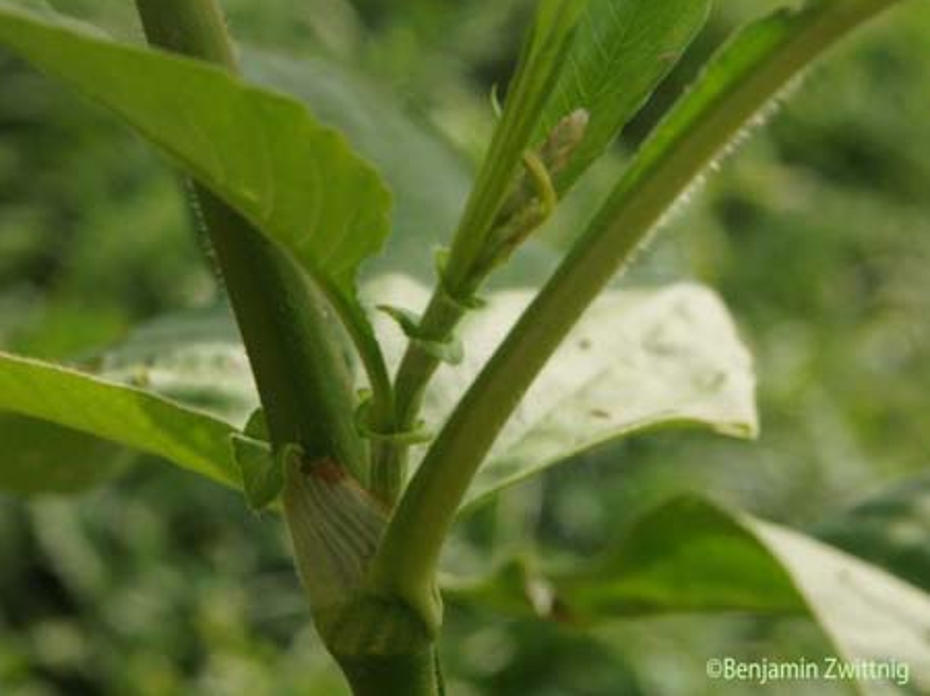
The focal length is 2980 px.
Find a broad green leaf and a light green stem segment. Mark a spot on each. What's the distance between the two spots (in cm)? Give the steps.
Broad green leaf: at (561, 405), depth ≈ 35.7 cm
Light green stem segment: at (203, 29), depth ≈ 31.1 cm
Offset in the image plane ≈ 5.8 cm
Depth offset = 35.7 − 31.1 = 4.6 cm
Total distance = √(offset in the image plane² + depth offset²) = √(5.8² + 4.6²) = 7.4 cm
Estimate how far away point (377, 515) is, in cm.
31.5
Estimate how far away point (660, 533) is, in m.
0.396
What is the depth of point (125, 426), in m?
0.323
